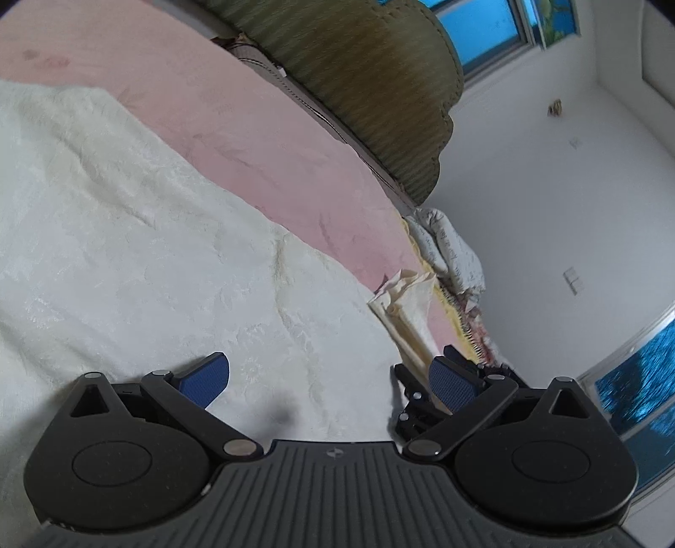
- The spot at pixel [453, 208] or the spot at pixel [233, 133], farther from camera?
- the spot at pixel [453, 208]
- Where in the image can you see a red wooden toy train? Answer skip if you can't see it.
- skip
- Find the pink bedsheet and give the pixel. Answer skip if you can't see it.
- [261, 139]
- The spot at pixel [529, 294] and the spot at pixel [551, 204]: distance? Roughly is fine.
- 60 centimeters
